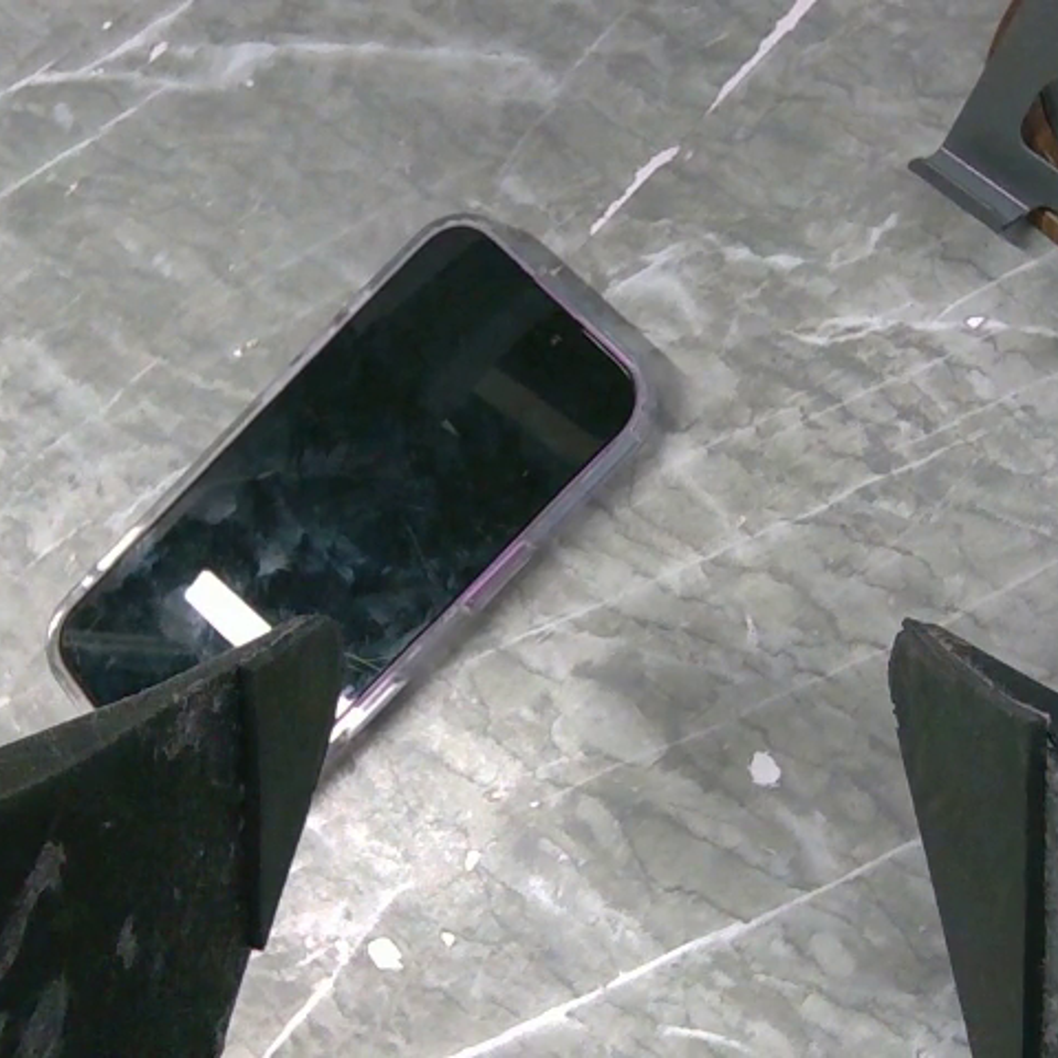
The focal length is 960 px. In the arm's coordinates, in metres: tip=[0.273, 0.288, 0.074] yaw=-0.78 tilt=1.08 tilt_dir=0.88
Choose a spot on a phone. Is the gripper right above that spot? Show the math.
Phone: pixel (435, 435)
Where the gripper would land: (673, 667)
Error right in the picture ≈ -0.055 m
Error up in the picture ≈ 0.053 m
Picture right, in the arm's axes = (cos(yaw), sin(yaw)) = (cos(-0.78), sin(-0.78)) = (0.711, -0.703)
Picture up, in the arm's axes = (-sin(yaw), cos(yaw)) = (0.703, 0.711)
Move = error right * picture right + error up * picture up = -0.055 * (0.711, -0.703) + 0.053 * (0.703, 0.711) = (-0.002, 0.076) m
New position = tip + move = (0.273, 0.288) + (-0.002, 0.076) = (0.271, 0.364) m
Distance to move = sqrt((-0.002)^2 + 0.076^2) = 0.076 m
Lined up (within 0.02 m)? 0.076 >= 0.02, so no
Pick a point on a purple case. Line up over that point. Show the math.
Purple case: pixel (622, 342)
Where the gripper would land: (673, 667)
Error right in the picture ≈ -0.012 m
Error up in the picture ≈ 0.076 m
Picture right, in the arm's axes = (cos(yaw), sin(yaw)) = (cos(-0.78), sin(-0.78)) = (0.711, -0.703)
Picture up, in the arm's axes = (-sin(yaw), cos(yaw)) = (0.703, 0.711)
Move = error right * picture right + error up * picture up = -0.012 * (0.711, -0.703) + 0.076 * (0.703, 0.711) = (0.045, 0.062) m
New position = tip + move = (0.273, 0.288) + (0.045, 0.062) = (0.318, 0.350) m
Distance to move = sqrt(0.045^2 + 0.062^2) = 0.077 m
Lined up before moving (within 0.02 m)? 0.077 >= 0.02, so no
